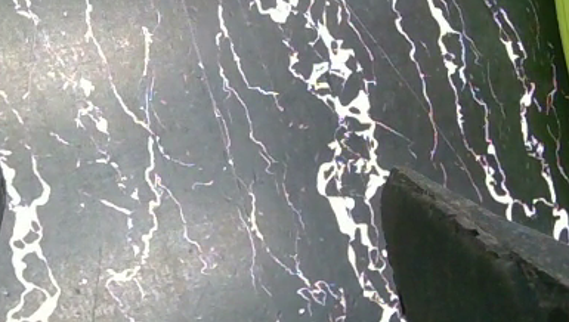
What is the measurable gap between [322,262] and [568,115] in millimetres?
260

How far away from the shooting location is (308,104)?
40.6 centimetres

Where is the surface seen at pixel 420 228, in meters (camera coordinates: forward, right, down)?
(0.127, 0.025, 0.012)

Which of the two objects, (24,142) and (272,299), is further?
(272,299)

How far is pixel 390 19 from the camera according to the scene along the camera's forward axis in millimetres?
444

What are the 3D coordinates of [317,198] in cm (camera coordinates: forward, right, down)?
(40.9, 1.9, 2.3)

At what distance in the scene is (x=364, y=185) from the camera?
0.428 m

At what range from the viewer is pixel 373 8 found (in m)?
0.436

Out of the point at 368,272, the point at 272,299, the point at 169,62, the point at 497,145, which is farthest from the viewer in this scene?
the point at 497,145

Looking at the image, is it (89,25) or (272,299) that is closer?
(89,25)

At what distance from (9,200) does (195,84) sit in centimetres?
12.1

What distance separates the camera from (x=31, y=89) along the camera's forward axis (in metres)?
0.313

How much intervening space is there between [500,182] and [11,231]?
13.71 inches

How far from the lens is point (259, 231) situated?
386 millimetres

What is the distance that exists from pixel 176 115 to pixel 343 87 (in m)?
0.119

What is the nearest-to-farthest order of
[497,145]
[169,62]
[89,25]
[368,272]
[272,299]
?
[89,25], [169,62], [272,299], [368,272], [497,145]

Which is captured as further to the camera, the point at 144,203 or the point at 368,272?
the point at 368,272

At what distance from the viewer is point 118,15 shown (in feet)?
1.112

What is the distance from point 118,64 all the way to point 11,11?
0.063m

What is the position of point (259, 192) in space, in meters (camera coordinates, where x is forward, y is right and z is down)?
(0.386, -0.016, 0.018)

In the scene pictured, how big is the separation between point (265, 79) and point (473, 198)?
0.187 metres

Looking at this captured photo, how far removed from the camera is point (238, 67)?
0.380 metres

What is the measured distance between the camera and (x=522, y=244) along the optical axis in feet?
0.333
